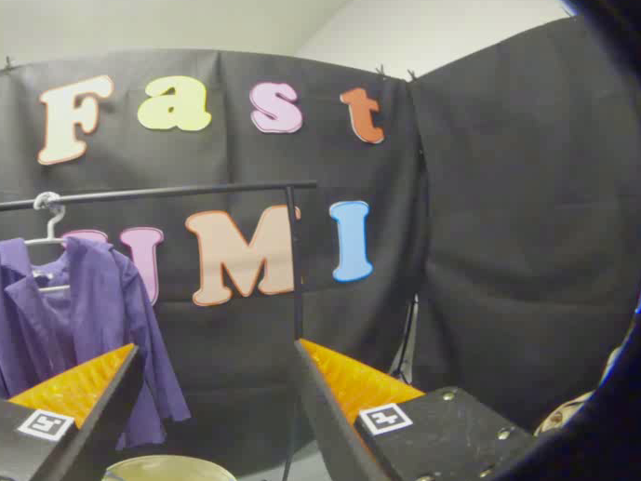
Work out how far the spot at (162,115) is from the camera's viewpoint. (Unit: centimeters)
75.5 cm
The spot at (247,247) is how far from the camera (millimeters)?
862 mm
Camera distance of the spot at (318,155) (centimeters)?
100.6 cm
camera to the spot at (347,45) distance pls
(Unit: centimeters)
160.8 cm
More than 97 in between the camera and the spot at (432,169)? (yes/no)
no
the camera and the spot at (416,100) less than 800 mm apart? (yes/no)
no
